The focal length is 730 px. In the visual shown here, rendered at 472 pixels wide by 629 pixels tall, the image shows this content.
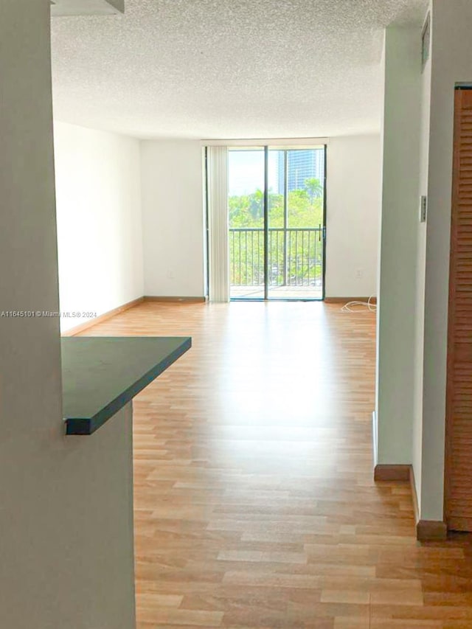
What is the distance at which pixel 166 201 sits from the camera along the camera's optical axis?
10.3 m

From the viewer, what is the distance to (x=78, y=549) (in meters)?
1.48

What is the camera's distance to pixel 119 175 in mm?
9453

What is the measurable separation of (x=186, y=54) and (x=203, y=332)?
4.12 m

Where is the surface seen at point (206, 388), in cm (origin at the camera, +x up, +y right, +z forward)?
(-57, -23, 557)

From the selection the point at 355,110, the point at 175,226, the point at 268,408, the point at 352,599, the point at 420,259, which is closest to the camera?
the point at 352,599

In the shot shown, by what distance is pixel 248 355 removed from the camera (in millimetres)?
6793

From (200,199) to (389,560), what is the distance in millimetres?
7932

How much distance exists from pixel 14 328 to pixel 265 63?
3.76 metres

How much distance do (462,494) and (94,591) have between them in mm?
1877

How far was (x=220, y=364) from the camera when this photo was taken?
6387mm

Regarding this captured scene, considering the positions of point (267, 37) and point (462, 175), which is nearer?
point (462, 175)

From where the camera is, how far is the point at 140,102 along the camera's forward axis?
244 inches

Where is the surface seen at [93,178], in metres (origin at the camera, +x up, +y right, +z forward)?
(1.59, -1.67, 8.48)

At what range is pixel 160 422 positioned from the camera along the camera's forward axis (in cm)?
468

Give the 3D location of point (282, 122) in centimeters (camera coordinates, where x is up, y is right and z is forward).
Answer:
(207, 50, 782)

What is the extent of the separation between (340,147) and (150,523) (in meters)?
7.58

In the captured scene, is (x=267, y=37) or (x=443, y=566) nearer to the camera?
(x=443, y=566)

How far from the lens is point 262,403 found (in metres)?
5.14

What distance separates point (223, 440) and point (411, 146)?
6.57 ft

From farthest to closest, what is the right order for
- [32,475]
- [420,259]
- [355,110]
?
[355,110] > [420,259] > [32,475]

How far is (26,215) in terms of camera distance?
1.11 metres
